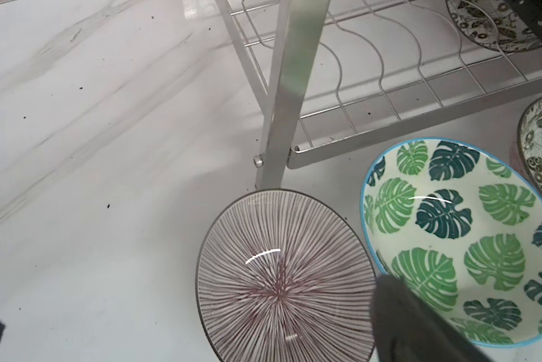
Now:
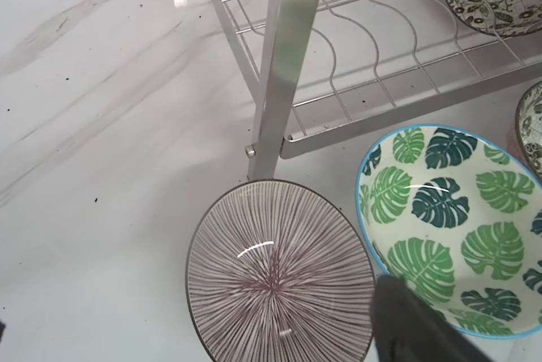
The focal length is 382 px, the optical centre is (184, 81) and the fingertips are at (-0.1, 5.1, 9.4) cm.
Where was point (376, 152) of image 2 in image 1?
[380, 163]
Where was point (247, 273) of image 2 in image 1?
[255, 279]
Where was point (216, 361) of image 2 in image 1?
out of view
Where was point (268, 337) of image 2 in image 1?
[275, 341]
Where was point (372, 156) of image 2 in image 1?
[377, 167]
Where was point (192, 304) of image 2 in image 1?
[201, 308]
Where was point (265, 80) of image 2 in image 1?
[274, 92]
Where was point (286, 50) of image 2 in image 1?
[294, 62]
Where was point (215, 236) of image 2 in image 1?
[224, 243]
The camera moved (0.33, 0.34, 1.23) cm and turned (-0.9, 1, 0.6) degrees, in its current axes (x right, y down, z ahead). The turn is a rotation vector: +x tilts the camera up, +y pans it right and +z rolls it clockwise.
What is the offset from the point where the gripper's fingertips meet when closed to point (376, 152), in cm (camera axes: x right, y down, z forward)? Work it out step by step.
Match in image 1: (380, 163)
Lens distortion: small
Without the rotation = (380, 163) rotated by (0.9, -1, -0.6) degrees = (372, 154)
Shift in x = 372 - 376 = -4 px, too small to triangulate
Depth by eye ≈ 27.1 cm
Right of the camera ≈ 13.6 cm
Down from the camera ≈ 4.7 cm
From the fingertips = (right, down, depth) - fingertips = (13.6, 4.7, 27.1) - (-0.1, 5.1, 9.4) = (13.7, -0.4, 17.7) cm
Would closing now pinch that exact spot? no
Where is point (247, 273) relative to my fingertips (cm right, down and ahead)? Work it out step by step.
Match in image 1: (255, 279)
Lens distortion: small
Without the rotation = (255, 279) rotated by (0.9, -1, -0.6) degrees = (250, 270)
Shift in x = 250 - 247 = 3 px, too small to triangulate
Depth by eye ≈ 27.6 cm
Right of the camera ≈ 4.6 cm
Down from the camera ≈ 13.0 cm
From the fingertips = (right, down, depth) - fingertips = (4.6, 13.0, 27.6) - (-0.1, 5.1, 9.4) = (4.7, 7.9, 18.2) cm
Would closing now pinch that exact spot? no
